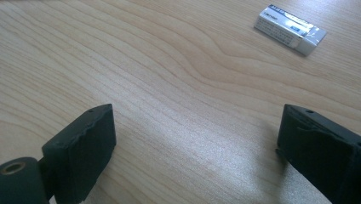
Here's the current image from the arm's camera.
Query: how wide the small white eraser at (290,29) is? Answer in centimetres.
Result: around 2.0 centimetres
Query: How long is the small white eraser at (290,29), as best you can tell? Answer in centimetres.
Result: around 4.3 centimetres
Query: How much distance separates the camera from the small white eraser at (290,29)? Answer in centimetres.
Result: around 12.4 centimetres
